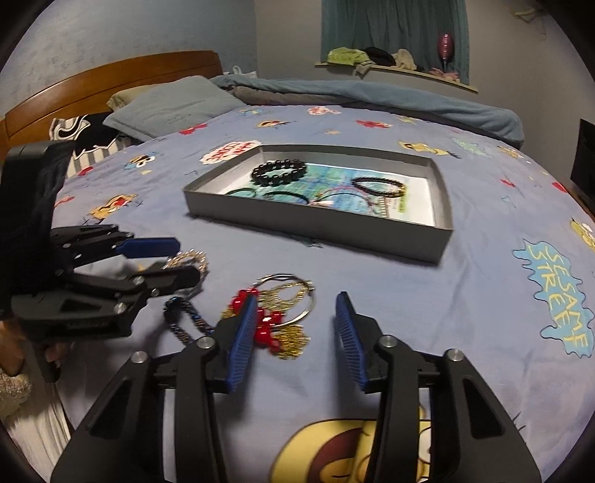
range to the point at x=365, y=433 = 8.4 cm
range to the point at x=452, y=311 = 12.8 cm
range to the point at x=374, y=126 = 63.5 cm
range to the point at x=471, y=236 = 19.0 cm
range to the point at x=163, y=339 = 13.9 cm
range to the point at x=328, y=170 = 34.2 cm
